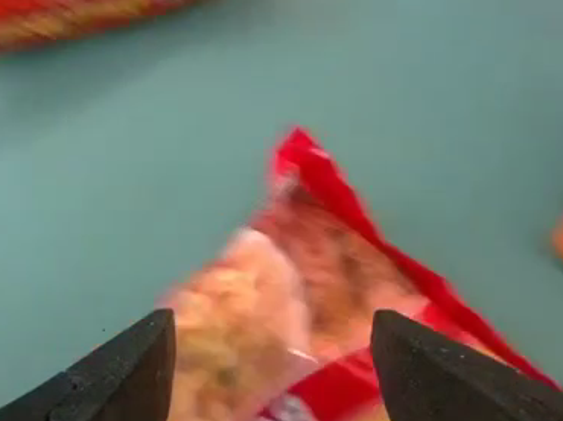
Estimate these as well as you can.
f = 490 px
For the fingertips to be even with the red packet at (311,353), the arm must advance 0.6 cm.
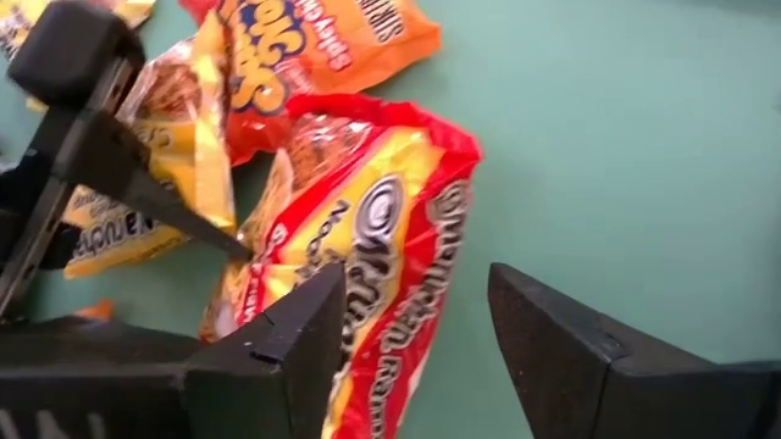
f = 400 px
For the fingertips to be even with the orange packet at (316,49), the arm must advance 11.2 cm.
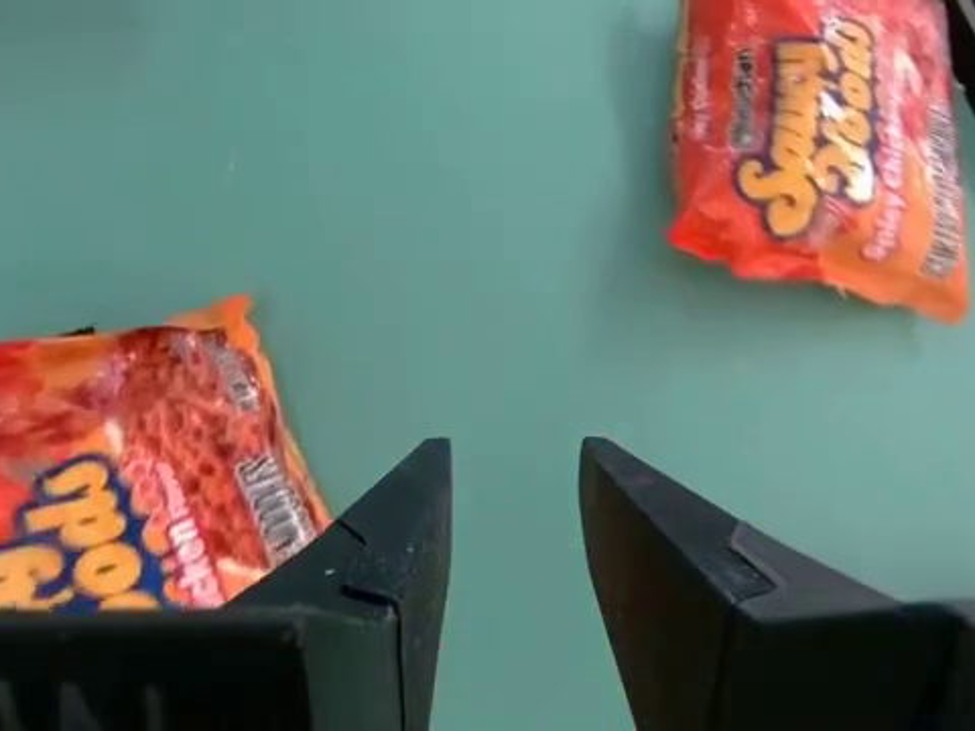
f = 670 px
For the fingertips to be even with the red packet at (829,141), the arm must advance 15.3 cm.
